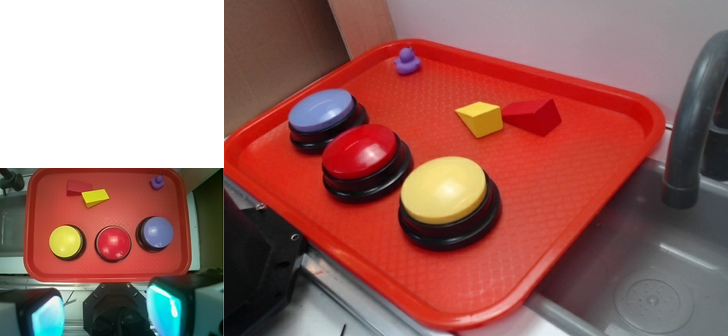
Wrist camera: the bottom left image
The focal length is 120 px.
> For a two-finger grasp, how wide is the yellow button @ (66, 242), in inches? Answer in a sentence.
From the image, the width of the yellow button @ (66, 242) is estimated at 2.8 inches.
> Determine the physical width of the red button @ (113, 244). I need it in inches. Answer in a sentence.
In reality, the red button @ (113, 244) is 3.2 inches wide.
> Say the depth of the lavender button @ (155, 232). I need it in inches. Answer in a sentence.
In this image, the depth of the lavender button @ (155, 232) is roughly 10.2 inches.
> What's the range from the camera to the yellow button @ (66, 242), in inches? Answer in a sentence.
The z-distance from the camera to the yellow button @ (66, 242) is 9.9 inches.
> I want to know how far the purple duck @ (157, 181) is from the camera. I need it in inches. Answer in a sentence.
The z-distance from the camera to the purple duck @ (157, 181) is 11.1 inches.
